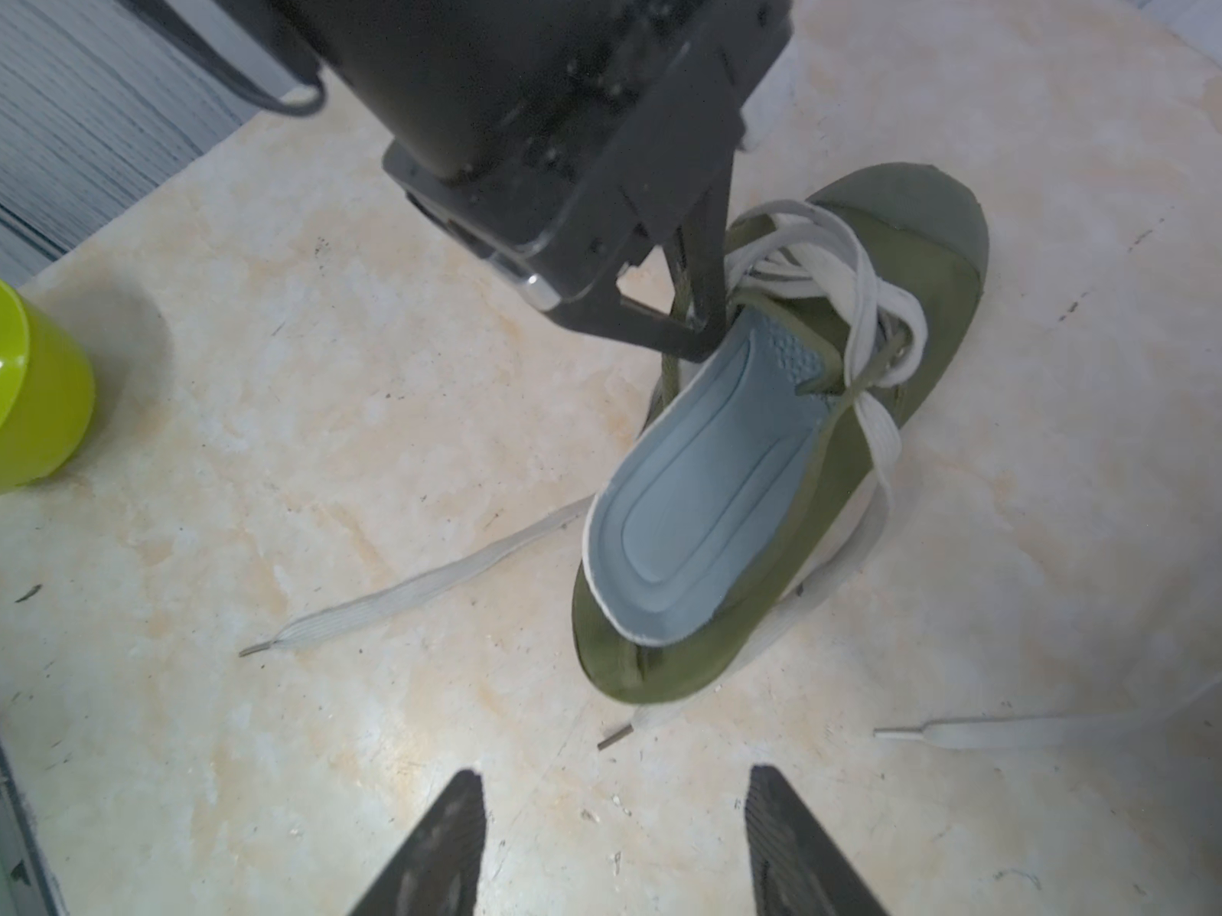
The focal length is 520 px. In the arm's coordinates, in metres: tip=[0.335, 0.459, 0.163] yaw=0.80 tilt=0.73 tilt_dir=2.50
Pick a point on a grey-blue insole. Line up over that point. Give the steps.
Grey-blue insole: pixel (704, 490)
Spot straight below the gripper: (656, 689)
Offset right in the image: about 0.020 m
Offset up in the image: about 0.068 m
Image right, in the arm's axes = (cos(yaw), sin(yaw)) = (cos(0.80), sin(0.80)) = (0.697, 0.717)
Image up, in the arm's axes = (-sin(yaw), cos(yaw)) = (-0.717, 0.697)
Move = offset right * image right + offset up * image up = 0.020 * (0.697, 0.717) + 0.068 * (-0.717, 0.697) = (-0.035, 0.062) m
Goal = tip + move = (0.335, 0.459) + (-0.035, 0.062) = (0.300, 0.521) m
Distance to move = sqrt((-0.035)^2 + 0.062^2) = 0.071 m
Lined up already (within 0.02 m)? 0.071 >= 0.02, so no
